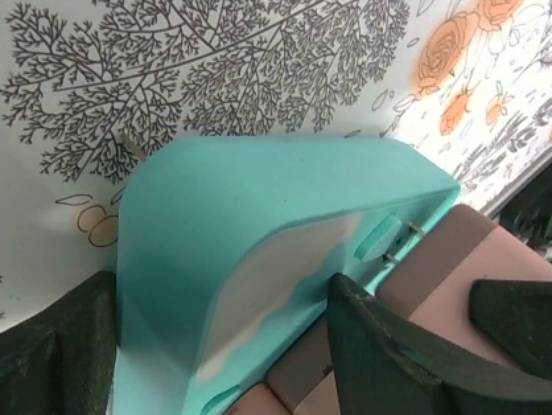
Please compute the straight-line distance between the socket strip at (x=233, y=230) and the surface at (x=283, y=364). Measure in cm. -> 7.2
Where along the depth axis is the surface at (x=206, y=188), counting from the camera? Measure in cm. -> 10.8
As seen in the photo, which lies farther from the camera: the surface at (x=520, y=57) or the socket strip at (x=233, y=230)? -> surface at (x=520, y=57)
How far does the surface at (x=283, y=364) lie from the point of view of this shot? Measure in cm. -> 16.0
Between the surface at (x=45, y=319) and the surface at (x=235, y=52), which is further from where the shot was taken? -> surface at (x=235, y=52)
what is distance of the surface at (x=202, y=194) to the camera
Measure in cm. -> 10.7
